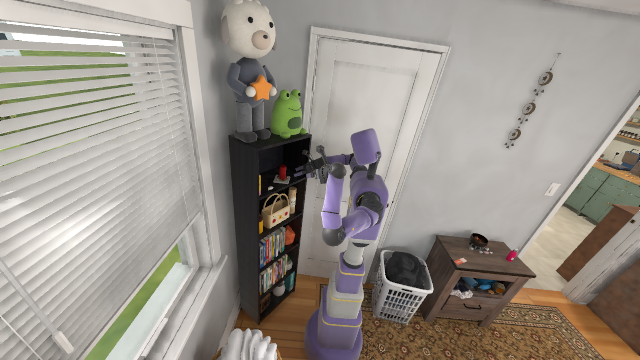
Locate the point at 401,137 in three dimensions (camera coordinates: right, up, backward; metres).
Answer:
(0.556, 0.290, -1.535)

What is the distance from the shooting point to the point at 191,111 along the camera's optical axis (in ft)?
2.795

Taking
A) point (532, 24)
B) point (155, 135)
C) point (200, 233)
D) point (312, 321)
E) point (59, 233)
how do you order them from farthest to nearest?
point (312, 321)
point (532, 24)
point (200, 233)
point (155, 135)
point (59, 233)

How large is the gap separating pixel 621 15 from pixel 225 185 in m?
2.381

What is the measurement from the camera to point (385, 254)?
6.592ft

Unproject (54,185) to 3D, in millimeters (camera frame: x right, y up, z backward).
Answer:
(-520, -11, -441)

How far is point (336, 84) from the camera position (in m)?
1.420

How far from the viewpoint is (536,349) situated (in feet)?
6.247

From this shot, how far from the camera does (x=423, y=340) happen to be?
185.5 centimetres

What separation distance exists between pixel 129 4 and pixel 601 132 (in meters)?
2.566

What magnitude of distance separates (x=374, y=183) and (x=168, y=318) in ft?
3.585

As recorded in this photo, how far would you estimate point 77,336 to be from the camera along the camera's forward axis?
0.524 metres

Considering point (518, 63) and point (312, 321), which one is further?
point (312, 321)

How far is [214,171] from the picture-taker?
3.730 feet

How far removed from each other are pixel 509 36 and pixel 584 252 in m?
2.763

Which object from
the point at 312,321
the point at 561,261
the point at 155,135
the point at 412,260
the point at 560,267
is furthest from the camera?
the point at 561,261

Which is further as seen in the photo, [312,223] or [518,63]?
[312,223]

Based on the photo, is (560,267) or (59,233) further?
(560,267)

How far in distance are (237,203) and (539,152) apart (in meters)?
2.112

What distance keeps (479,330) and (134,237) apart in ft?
8.633

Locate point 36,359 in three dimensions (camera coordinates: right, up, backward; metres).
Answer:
(-0.560, -0.354, -0.444)

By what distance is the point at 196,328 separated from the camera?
1142mm

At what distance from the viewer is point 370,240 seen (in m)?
1.111
